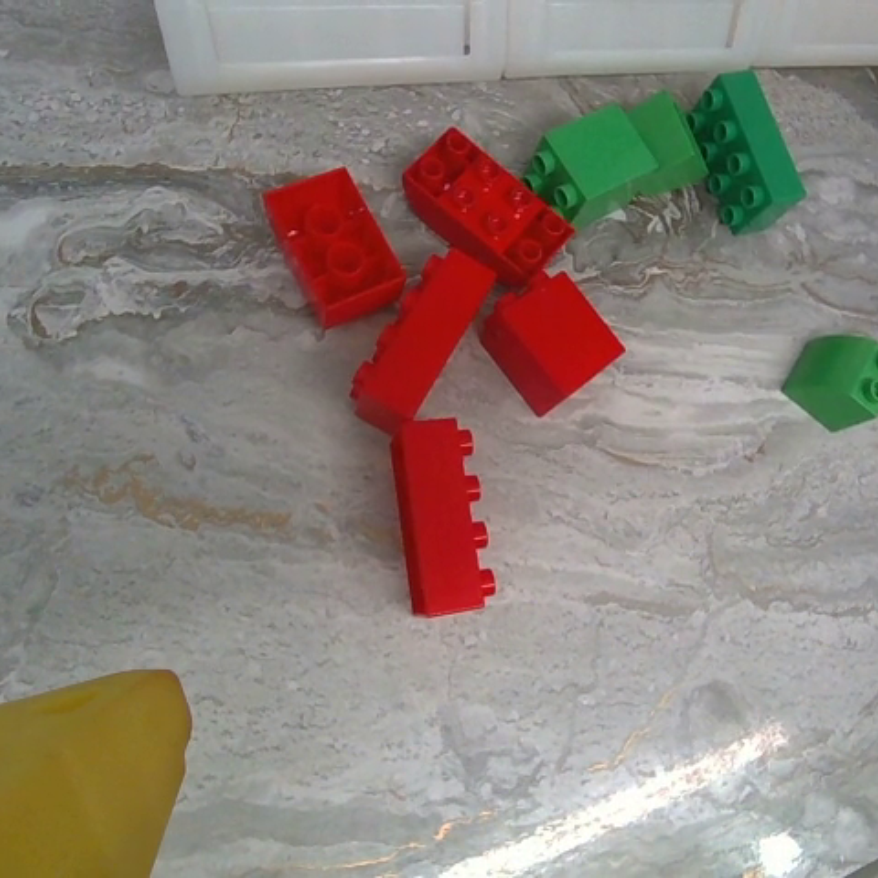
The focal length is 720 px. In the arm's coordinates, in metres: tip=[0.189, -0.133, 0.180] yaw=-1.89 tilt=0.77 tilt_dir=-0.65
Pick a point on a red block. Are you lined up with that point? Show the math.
Red block: pixel (350, 275)
Spot straight below the gripper: (397, 666)
Offset right in the image ≈ -0.026 m
Offset up in the image ≈ 0.130 m
Image right, in the arm's axes = (cos(yaw), sin(yaw)) = (cos(-1.89), sin(-1.89)) = (-0.314, -0.949)
Image up, in the arm's axes = (-sin(yaw), cos(yaw)) = (0.949, -0.314)
Move = offset right × image right + offset up × image up = -0.026 × (-0.314, -0.949) + 0.130 × (0.949, -0.314) = (0.132, -0.016) m
Target = tip + move = (0.189, -0.133) + (0.132, -0.016) = (0.321, -0.149) m
Distance to move = √(0.132² + (-0.016)²) = 0.133 m
Lined up (within 0.02 m)? 0.133 ≥ 0.02, so no
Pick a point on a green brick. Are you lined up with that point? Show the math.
Green brick: pixel (842, 379)
Spot straight below the gripper: (397, 666)
Offset right in the image ≈ 0.177 m
Offset up in the image ≈ 0.114 m
Image right, in the arm's axes = (cos(yaw), sin(yaw)) = (cos(-1.89), sin(-1.89)) = (-0.314, -0.949)
Image up, in the arm's axes = (-sin(yaw), cos(yaw)) = (0.949, -0.314)
Move = offset right × image right + offset up × image up = 0.177 × (-0.314, -0.949) + 0.114 × (0.949, -0.314) = (0.053, -0.204) m
Target = tip + move = (0.189, -0.133) + (0.053, -0.204) = (0.242, -0.337) m
Distance to move = √(0.053² + (-0.204)²) = 0.211 m
Lined up (within 0.02 m)? 0.211 ≥ 0.02, so no
